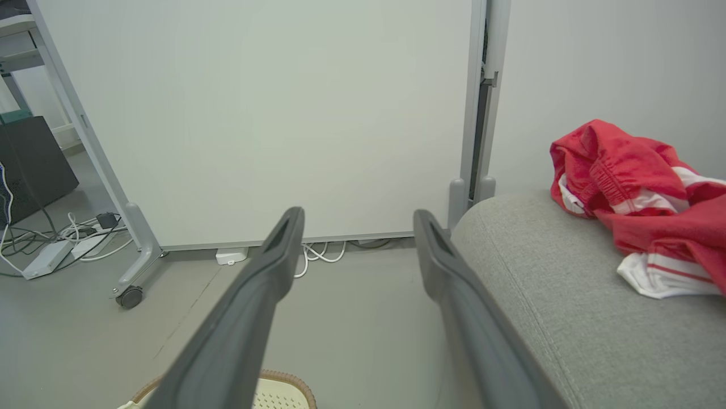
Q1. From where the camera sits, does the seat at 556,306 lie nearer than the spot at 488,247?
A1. yep

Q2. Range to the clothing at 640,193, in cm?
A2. That's 26.9 cm.

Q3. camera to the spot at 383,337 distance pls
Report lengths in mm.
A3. Maybe 630 mm.

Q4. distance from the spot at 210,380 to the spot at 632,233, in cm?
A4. Around 35.9 cm, point to point.

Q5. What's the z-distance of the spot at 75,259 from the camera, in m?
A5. 1.000 m.

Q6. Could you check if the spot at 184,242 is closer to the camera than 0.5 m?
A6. nope

